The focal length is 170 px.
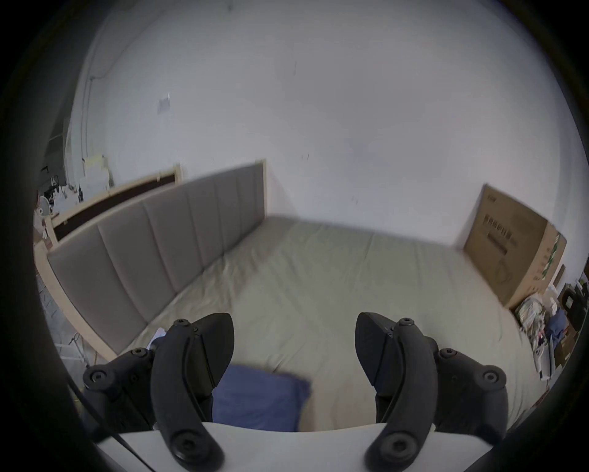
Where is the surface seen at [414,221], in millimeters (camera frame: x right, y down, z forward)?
(772, -96, 945)

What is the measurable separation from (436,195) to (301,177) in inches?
34.43

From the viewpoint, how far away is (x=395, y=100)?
0.659 m

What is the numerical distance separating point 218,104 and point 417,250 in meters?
1.614

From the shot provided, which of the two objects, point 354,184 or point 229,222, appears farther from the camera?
point 354,184

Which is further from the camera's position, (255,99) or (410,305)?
(255,99)

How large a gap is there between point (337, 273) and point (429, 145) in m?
0.906

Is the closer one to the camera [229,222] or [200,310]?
[200,310]

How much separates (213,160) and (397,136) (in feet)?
4.098

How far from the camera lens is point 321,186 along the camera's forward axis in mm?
1037

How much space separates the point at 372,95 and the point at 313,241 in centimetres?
89.9

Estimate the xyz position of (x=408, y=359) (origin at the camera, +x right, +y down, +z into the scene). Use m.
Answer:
(0.047, 0.050, 0.050)

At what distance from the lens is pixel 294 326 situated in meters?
0.462

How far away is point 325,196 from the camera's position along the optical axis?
105.8cm

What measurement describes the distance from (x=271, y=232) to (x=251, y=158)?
53.7 centimetres

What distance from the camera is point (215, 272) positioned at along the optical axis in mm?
654

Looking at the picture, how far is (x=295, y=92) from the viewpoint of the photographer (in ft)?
2.604

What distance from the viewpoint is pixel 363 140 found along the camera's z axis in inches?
32.93

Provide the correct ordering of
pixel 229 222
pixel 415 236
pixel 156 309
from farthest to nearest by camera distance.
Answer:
pixel 415 236
pixel 229 222
pixel 156 309

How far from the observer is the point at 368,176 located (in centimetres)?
92.4

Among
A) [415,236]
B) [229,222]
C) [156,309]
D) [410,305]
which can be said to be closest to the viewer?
[156,309]

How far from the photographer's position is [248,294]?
1.858 ft

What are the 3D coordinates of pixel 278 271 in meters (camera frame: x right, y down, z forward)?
(-0.065, 0.138, 0.681)
